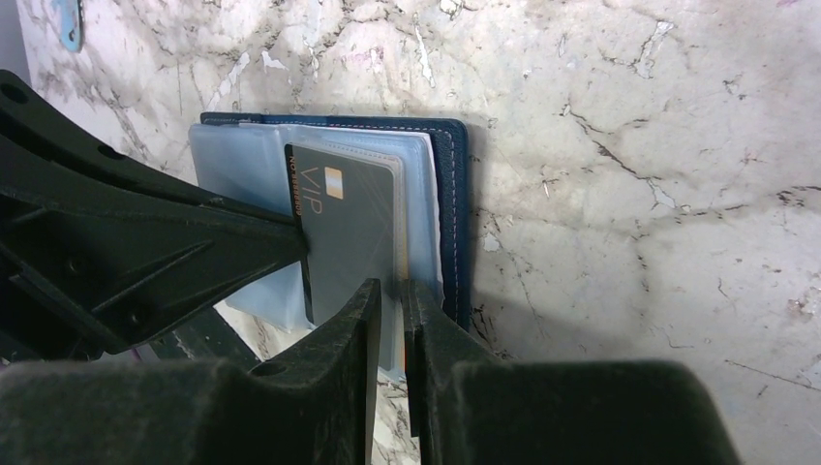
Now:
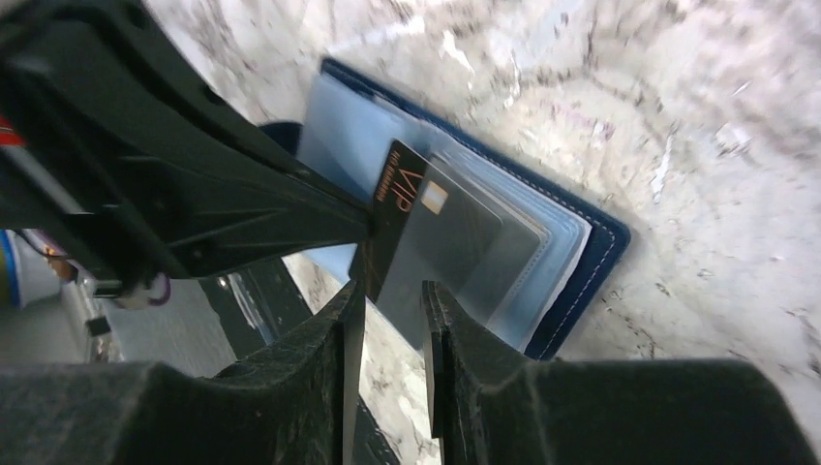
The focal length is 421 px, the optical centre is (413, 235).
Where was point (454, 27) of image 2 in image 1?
[265, 45]
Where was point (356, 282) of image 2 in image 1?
on the gripper
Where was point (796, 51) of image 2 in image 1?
out of view
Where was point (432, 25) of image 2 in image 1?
[252, 53]
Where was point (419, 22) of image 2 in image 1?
[245, 56]
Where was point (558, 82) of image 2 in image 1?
[336, 39]
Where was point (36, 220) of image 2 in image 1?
moved
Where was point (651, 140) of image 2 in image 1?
[407, 40]
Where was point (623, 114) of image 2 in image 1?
[382, 33]
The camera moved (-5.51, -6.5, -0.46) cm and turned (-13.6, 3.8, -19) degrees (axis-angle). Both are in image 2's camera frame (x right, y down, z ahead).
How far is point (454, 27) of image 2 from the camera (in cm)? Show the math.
Match in image 1: (265, 45)
Lens distortion: small
Without the rotation = (265, 45) rotated by (13.6, -3.8, 19) degrees = (308, -152)
Parallax in y = -152 − 27 = -179 px
Pixels from centre = -152 − 235 = -387 px
Depth = (focal length × move down − pixels from centre × move ahead) / parallax = (421 × (-6.5) − (-387) × (-0.46)) / (-179) = (-2736.5 − 178.02) / (-179) = -2914.52 / (-179) = 16.3 cm
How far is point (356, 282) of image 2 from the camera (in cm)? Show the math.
Match in image 1: it moves with the camera, so can't triangulate
Estimated depth ≈ 13.9 cm
